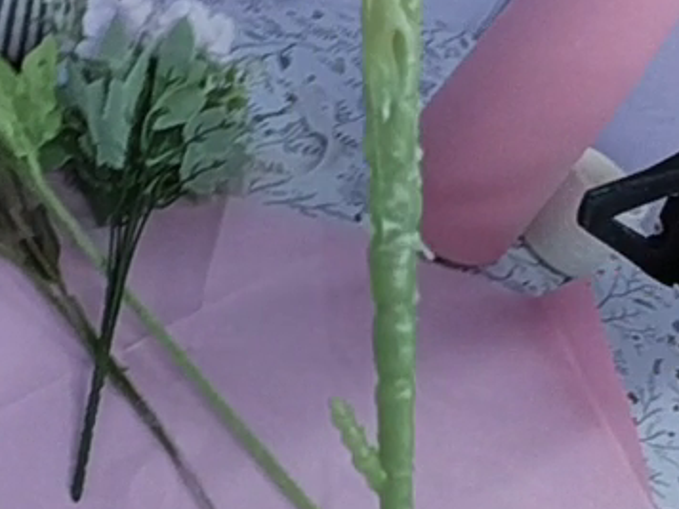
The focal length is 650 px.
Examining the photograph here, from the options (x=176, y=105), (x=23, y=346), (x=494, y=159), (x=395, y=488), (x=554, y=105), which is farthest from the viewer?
(x=494, y=159)

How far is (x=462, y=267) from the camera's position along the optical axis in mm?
505

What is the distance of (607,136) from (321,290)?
1.848 ft

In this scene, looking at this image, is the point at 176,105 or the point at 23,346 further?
the point at 176,105

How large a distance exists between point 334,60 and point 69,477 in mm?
495

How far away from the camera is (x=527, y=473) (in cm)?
39.1

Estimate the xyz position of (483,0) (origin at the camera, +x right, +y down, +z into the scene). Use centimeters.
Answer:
(20.0, -36.2, 86.2)

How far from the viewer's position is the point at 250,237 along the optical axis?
41.9cm

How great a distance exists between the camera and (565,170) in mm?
442

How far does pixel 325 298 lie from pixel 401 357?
0.34m

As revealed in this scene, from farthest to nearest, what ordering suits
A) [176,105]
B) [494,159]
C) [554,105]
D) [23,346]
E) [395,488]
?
[494,159]
[554,105]
[176,105]
[23,346]
[395,488]

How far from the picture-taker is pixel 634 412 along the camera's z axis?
0.48 m

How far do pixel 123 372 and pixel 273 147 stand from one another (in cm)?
24.4

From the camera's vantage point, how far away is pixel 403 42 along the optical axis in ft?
0.24

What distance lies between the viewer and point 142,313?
344 millimetres

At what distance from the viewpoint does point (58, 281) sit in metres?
0.33

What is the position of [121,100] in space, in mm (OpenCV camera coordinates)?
(-119, -83, 334)

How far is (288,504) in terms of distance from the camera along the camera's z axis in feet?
1.02

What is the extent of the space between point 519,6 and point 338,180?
0.20 metres

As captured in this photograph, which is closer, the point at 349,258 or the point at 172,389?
the point at 172,389

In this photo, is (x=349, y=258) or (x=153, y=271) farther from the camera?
(x=349, y=258)

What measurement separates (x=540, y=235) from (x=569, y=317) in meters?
0.09

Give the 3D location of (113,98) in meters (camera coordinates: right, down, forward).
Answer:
(-0.124, -0.085, 0.333)
